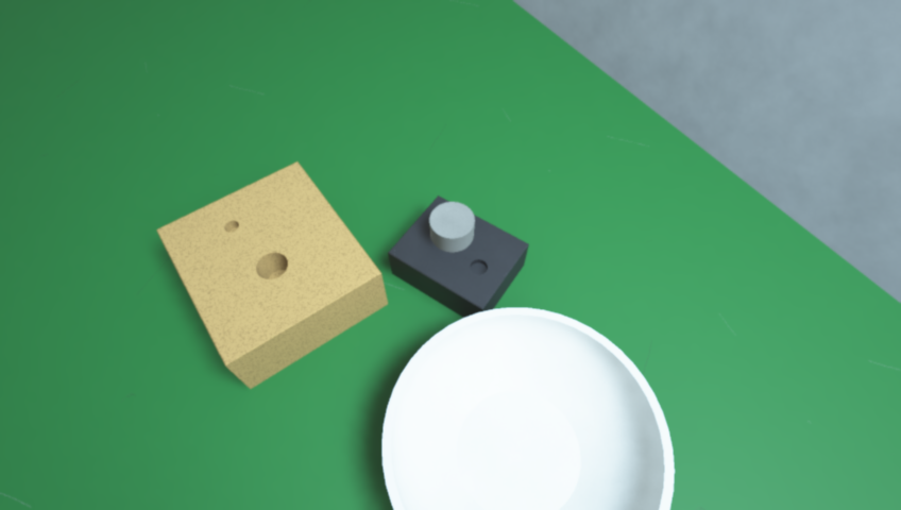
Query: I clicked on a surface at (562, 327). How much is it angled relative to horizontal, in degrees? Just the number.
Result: 80
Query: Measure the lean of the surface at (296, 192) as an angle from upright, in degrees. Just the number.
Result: 90
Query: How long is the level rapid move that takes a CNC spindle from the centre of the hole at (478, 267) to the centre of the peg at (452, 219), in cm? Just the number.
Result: 2.7
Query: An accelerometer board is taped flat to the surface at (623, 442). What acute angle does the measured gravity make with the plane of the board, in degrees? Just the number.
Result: 50
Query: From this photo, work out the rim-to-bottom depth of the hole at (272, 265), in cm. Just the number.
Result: 1.9
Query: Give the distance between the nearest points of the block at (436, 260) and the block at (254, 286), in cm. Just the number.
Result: 1.3
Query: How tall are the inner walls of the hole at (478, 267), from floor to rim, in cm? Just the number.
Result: 0.4
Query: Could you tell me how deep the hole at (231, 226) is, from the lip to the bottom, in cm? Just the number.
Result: 0.7
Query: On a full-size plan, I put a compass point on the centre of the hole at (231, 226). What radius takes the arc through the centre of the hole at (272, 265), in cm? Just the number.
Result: 3.8
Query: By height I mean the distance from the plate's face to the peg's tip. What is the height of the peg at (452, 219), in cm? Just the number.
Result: 1.4
